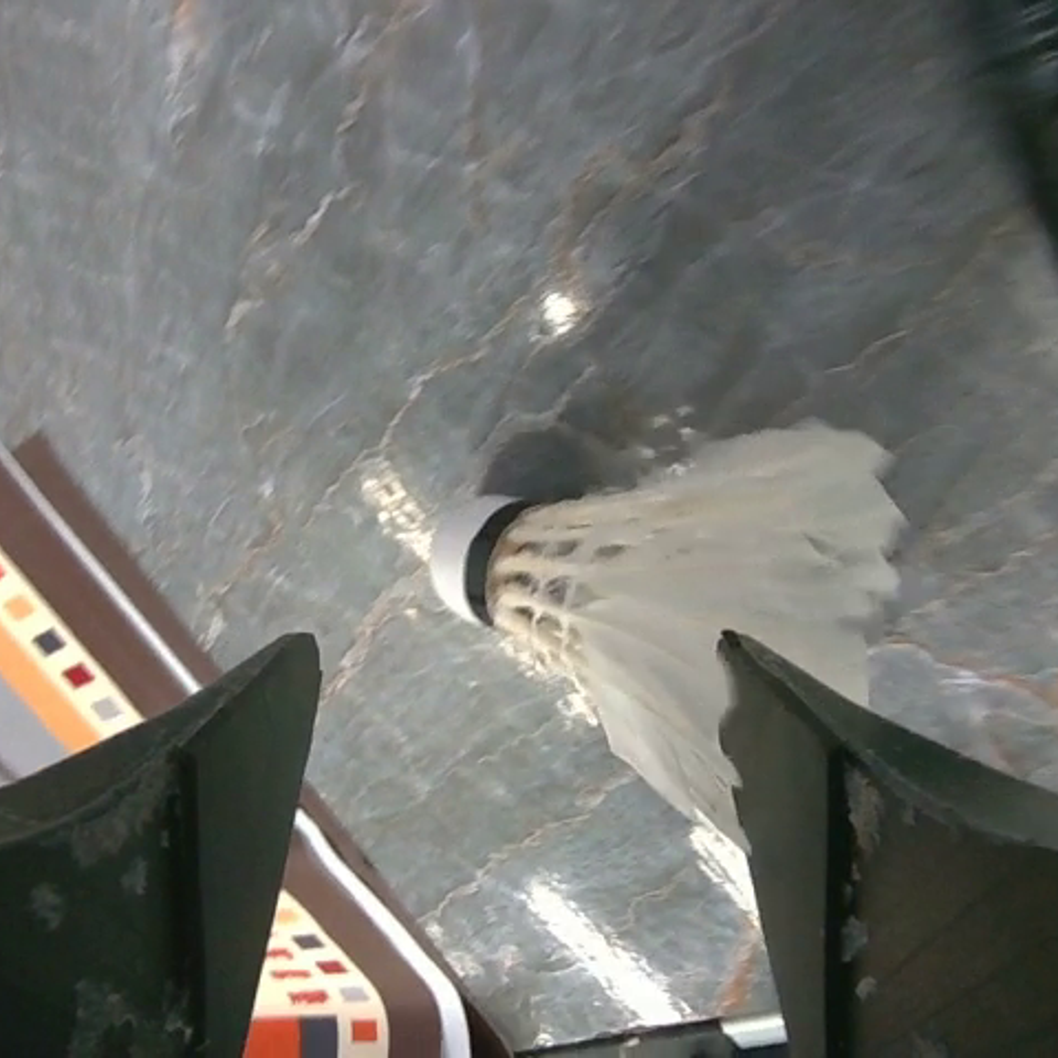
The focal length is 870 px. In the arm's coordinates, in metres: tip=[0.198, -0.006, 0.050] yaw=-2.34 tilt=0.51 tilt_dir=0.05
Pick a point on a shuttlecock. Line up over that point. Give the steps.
Shuttlecock: at (686, 585)
Spot straight below the gripper: (532, 626)
Gap right in the picture ≈ 0.025 m
Gap up in the picture ≈ 0.013 m
Picture right, in the arm's axes = (cos(yaw), sin(yaw)) = (cos(-2.34), sin(-2.34)) = (-0.696, -0.718)
Picture up, in the arm's axes = (-sin(yaw), cos(yaw)) = (0.718, -0.696)
Move = gap right × picture right + gap up × picture up = 0.025 × (-0.696, -0.718) + 0.013 × (0.718, -0.696) = (-0.008, -0.027) m
Target = tip + move = (0.198, -0.006) + (-0.008, -0.027) = (0.190, -0.033) m
Distance to move = √((-0.008)² + (-0.027)²) = 0.028 m
Already lined up (within 0.02 m)? 0.028 ≥ 0.02, so no
